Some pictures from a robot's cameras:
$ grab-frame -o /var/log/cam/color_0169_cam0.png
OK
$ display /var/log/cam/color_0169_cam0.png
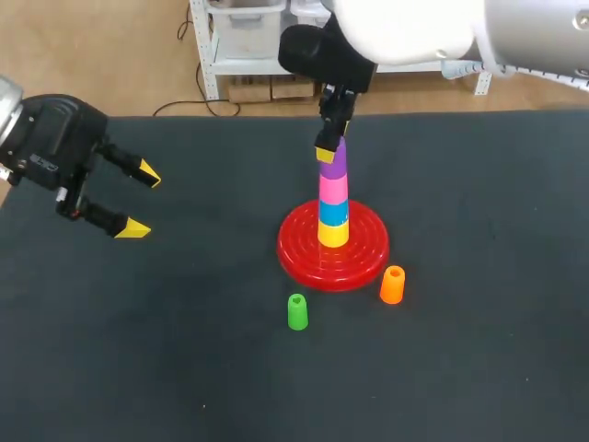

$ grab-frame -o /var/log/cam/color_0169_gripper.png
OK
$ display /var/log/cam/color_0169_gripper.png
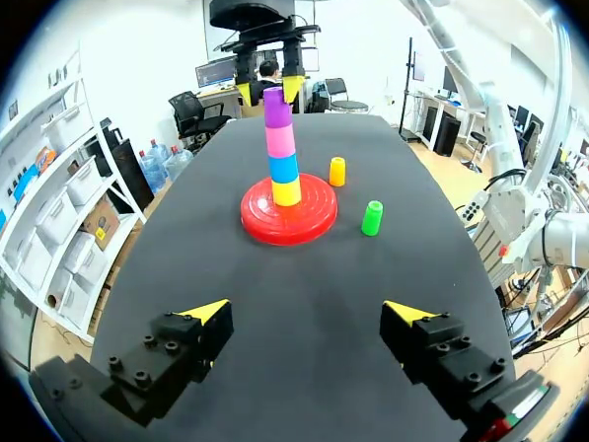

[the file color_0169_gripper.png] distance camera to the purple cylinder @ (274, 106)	239 millimetres
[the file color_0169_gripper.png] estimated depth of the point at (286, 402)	158 millimetres
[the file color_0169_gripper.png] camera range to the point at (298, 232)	310 millimetres
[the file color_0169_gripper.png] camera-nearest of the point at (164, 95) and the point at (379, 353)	the point at (379, 353)
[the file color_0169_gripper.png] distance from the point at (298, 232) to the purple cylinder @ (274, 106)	183 millimetres
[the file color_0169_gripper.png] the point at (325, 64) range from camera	2393 millimetres
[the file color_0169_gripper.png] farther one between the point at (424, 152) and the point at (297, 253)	the point at (424, 152)
